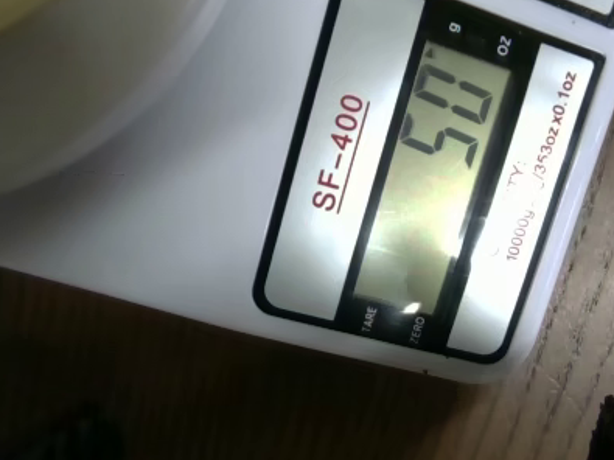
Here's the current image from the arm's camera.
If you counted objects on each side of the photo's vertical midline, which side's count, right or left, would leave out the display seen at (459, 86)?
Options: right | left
left
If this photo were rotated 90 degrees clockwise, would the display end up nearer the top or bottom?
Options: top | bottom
bottom
